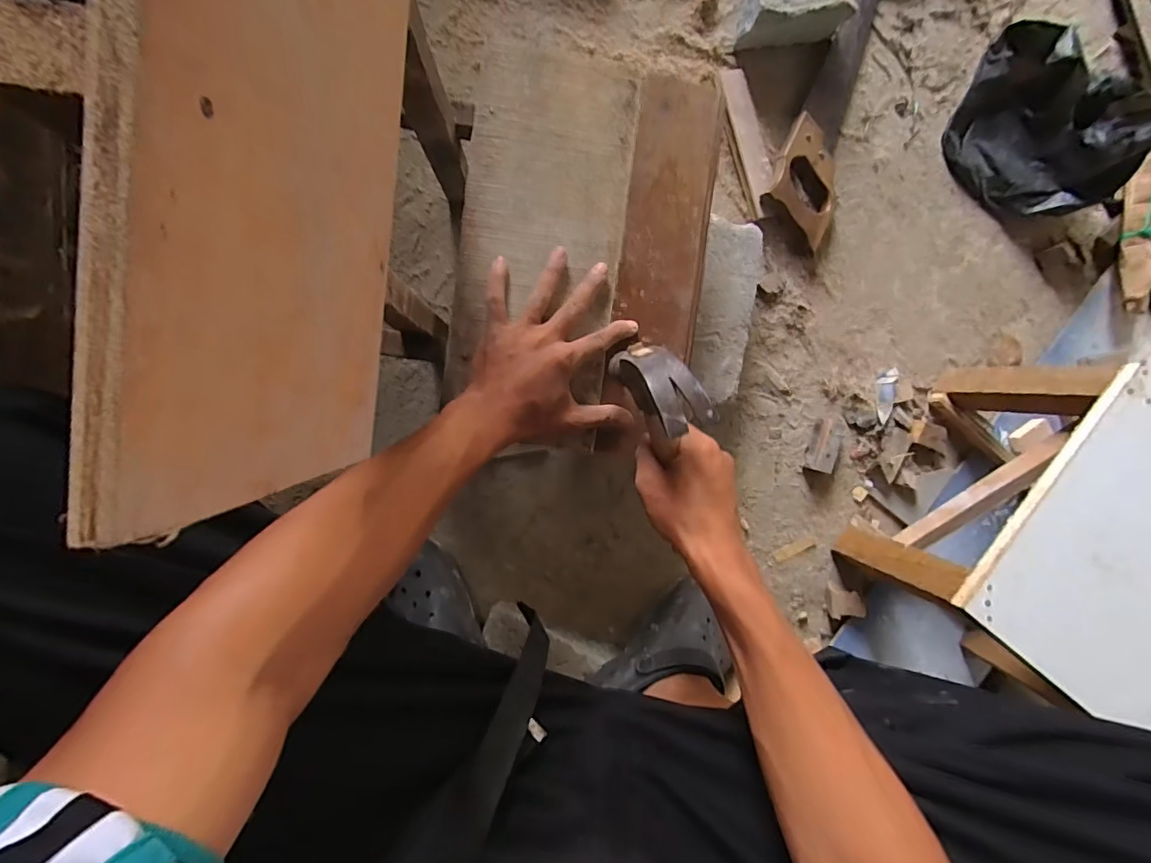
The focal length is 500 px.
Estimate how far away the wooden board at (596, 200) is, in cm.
46.0
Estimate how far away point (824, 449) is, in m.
0.650
